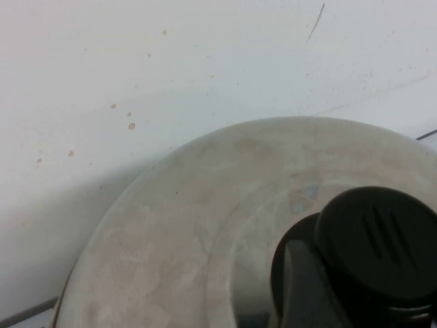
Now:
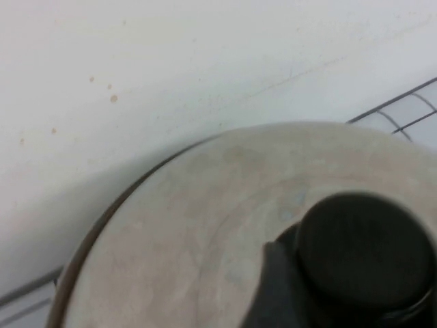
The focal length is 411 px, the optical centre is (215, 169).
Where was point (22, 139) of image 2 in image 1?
[42, 154]
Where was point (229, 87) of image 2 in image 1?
[243, 118]
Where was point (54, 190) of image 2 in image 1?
[66, 210]
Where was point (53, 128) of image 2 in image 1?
[73, 145]
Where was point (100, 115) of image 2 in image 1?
[120, 136]
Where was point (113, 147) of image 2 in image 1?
[128, 170]
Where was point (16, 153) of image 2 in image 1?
[35, 167]
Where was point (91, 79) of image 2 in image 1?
[115, 99]
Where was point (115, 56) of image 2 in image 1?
[139, 78]
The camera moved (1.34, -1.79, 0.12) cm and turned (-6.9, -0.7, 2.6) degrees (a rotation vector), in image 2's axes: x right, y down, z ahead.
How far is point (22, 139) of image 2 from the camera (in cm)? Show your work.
In image 1: (42, 154)
Lens distortion: small
With the camera's turn undone = (42, 154) rotated by (6.9, 0.7, -2.6) degrees = (44, 112)
Parallax in y = 112 − 139 = -27 px
Pixels from centre = 112 − 169 = -57 px
Depth = (focal length × move down − pixels from centre × move ahead) / parallax = (411 × (-1.79) − (-57) × 0.12) / (-27) = (-735.69 − (-6.84)) / (-27) = -728.85 / (-27) = 27.0 cm
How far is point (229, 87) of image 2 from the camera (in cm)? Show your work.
In image 1: (243, 118)
Lens distortion: small
With the camera's turn undone = (243, 118) rotated by (6.9, 0.7, -2.6) degrees = (245, 65)
Parallax in y = 65 − 87 = -22 px
Pixels from centre = 65 − 169 = -104 px
Depth = (focal length × move down − pixels from centre × move ahead) / parallax = (411 × (-1.79) − (-104) × 0.12) / (-22) = (-735.69 − (-12.48)) / (-22) = -723.21 / (-22) = 32.9 cm
